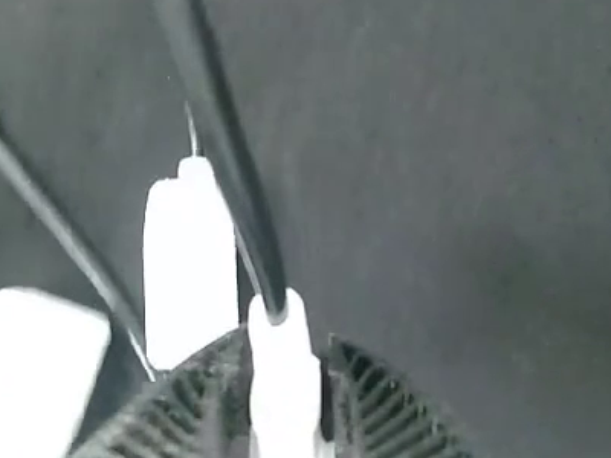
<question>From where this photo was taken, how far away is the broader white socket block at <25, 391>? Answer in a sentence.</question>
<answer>The broader white socket block at <25, 391> is at a depth of 18.8 centimetres.</answer>
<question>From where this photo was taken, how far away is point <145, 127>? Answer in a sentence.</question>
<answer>Point <145, 127> is at a depth of 21.1 centimetres.</answer>
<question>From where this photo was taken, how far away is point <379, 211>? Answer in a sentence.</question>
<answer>Point <379, 211> is at a depth of 20.6 centimetres.</answer>
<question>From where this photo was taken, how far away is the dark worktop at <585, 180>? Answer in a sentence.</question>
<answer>The dark worktop at <585, 180> is at a depth of 20.4 centimetres.</answer>
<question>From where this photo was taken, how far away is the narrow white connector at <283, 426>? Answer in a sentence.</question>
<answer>The narrow white connector at <283, 426> is at a depth of 11.8 centimetres.</answer>
